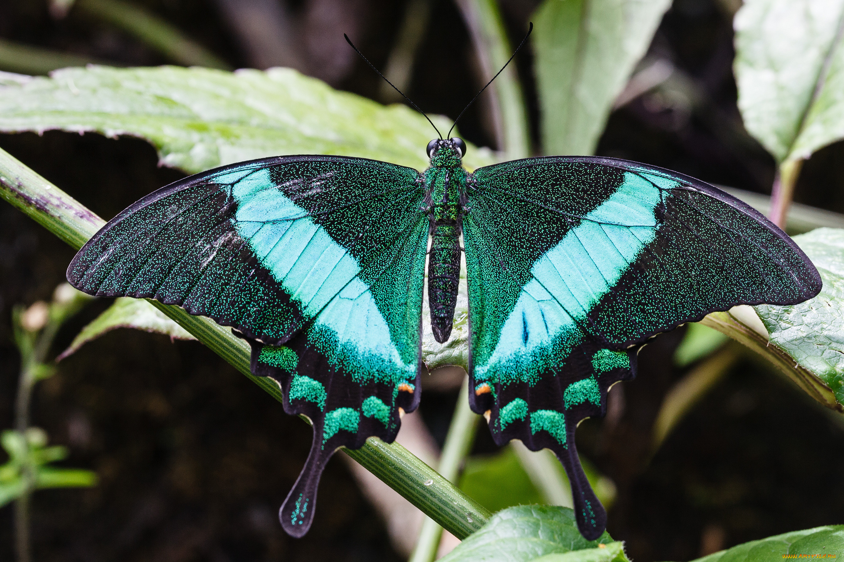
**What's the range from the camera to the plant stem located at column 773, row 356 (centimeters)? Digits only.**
9.0

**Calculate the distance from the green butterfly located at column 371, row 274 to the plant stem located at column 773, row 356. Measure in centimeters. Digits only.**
5.0

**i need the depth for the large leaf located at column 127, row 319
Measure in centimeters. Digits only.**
9.7

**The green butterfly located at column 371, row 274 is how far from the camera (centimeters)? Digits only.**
10.1

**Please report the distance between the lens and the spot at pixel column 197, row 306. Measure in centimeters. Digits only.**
8.6

